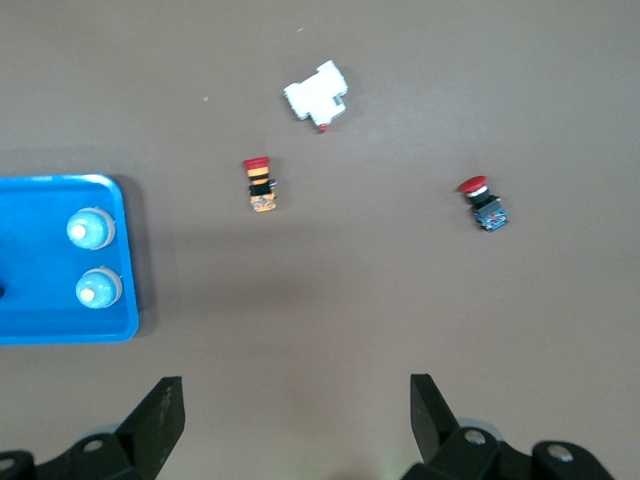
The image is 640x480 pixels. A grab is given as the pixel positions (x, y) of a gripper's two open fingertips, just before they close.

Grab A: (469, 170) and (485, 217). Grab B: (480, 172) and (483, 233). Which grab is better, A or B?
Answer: B

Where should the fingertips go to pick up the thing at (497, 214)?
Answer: [[464, 212], [499, 193]]

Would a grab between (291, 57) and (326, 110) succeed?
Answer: No

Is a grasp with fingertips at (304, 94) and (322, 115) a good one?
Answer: No

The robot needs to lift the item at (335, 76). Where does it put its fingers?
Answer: [[289, 110], [351, 93]]

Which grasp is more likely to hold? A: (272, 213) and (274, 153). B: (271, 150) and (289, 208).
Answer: A

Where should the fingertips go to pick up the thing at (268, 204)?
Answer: [[245, 186], [283, 181]]

